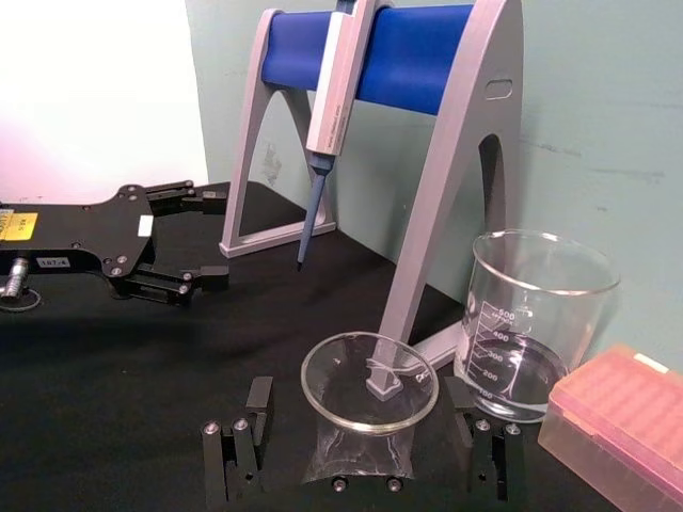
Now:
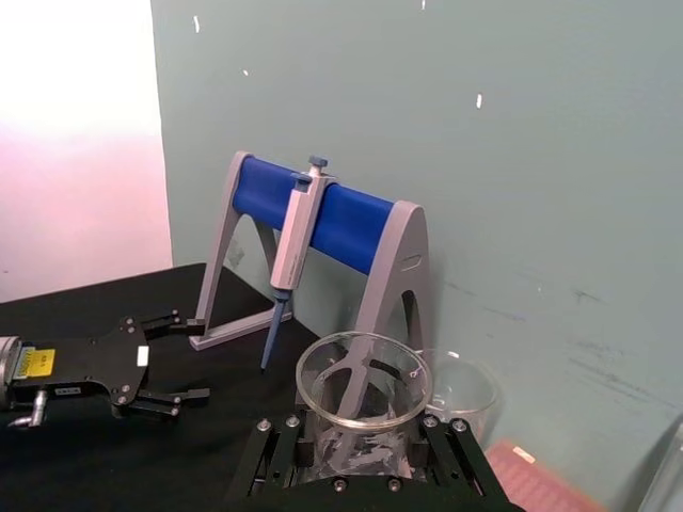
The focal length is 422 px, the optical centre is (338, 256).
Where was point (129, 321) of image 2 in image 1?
[131, 188]
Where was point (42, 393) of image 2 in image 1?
[20, 261]
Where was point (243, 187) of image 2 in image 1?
[273, 51]
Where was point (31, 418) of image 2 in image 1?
[5, 288]
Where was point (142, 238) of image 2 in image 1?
[176, 163]
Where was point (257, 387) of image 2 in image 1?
[295, 294]
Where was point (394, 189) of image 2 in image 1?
hidden
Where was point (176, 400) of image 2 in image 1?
[186, 277]
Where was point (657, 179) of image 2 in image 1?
out of view
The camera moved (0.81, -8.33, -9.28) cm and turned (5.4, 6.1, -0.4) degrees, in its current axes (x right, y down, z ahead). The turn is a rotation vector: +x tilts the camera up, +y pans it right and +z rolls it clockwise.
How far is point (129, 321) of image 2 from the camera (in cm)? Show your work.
Same point in image 1: (131, 188)
Lens distortion: small
Corrected for the turn = (131, 188) rotated by (-5.4, -6.1, 0.4) degrees = (75, 224)
Shift in y = 224 − 321 = -97 px
Pixels from centre = 224 − 256 = -32 px
Depth = (focal length × move down − pixels from centre × move ahead) ÷ shift = (422 × (-8.33) − (-32) × (-9.28)) ÷ (-97) = (-3515.26 − 296.96) ÷ (-97) = -3812.22 ÷ (-97) = 39.3 cm
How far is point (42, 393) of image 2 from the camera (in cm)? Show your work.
Same point in image 1: (20, 261)
Lens distortion: small
Corrected for the turn = (20, 261) rotated by (-5.4, -6.1, 0.4) degrees = (-59, 301)
Shift in x = -59 − 42 = -101 px
Pixels from centre = -59 − 338 = -397 px
Depth = (focal length × move right − pixels from centre × move ahead) ÷ shift = (422 × 0.81 − (-397) × (-9.28)) ÷ (-101) = (341.82 − 3684.16) ÷ (-101) = -3342.34 ÷ (-101) = 33.1 cm
